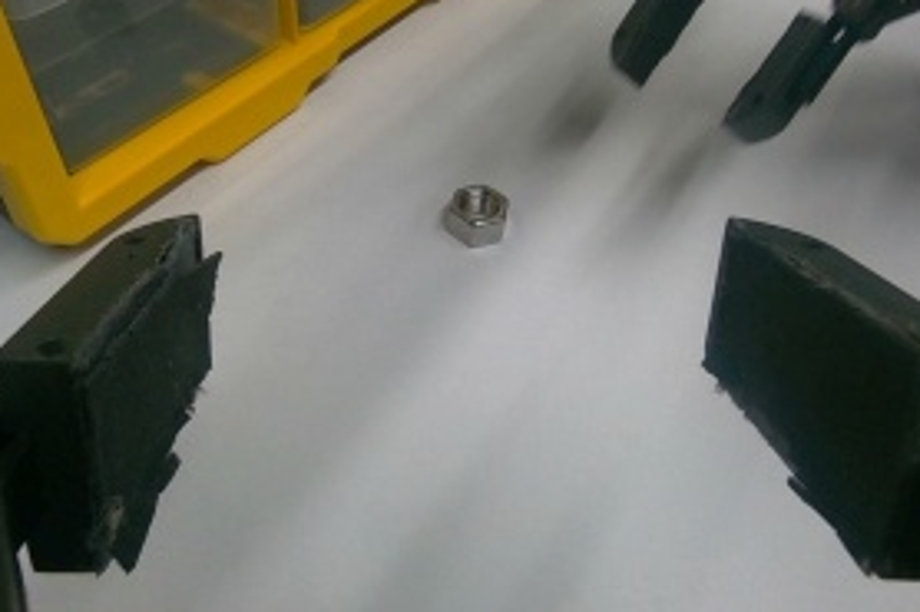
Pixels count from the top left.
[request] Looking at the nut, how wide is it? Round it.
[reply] The nut is roughly 0.02 m across.
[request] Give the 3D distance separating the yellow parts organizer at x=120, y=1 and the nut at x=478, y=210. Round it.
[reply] A string stretched from the yellow parts organizer at x=120, y=1 to the nut at x=478, y=210 would measure 0.14 m.
